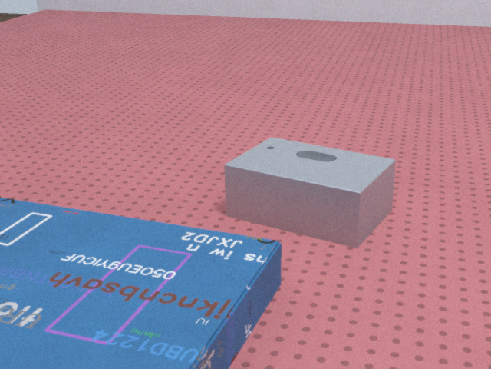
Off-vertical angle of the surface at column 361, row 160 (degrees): 90
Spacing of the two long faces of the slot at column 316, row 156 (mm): 11
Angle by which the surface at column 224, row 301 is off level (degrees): 0
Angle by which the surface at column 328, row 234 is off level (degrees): 90
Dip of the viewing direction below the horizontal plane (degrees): 23
